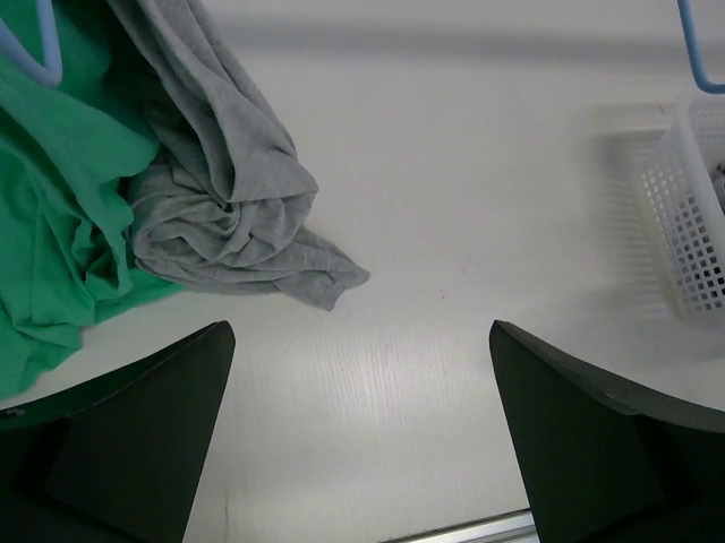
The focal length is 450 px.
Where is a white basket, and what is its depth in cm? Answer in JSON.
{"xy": [683, 214], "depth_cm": 45.3}
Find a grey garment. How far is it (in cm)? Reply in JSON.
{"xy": [222, 203], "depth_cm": 32.8}
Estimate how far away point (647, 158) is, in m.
0.498
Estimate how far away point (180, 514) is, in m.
0.109
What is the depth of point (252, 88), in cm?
33.8
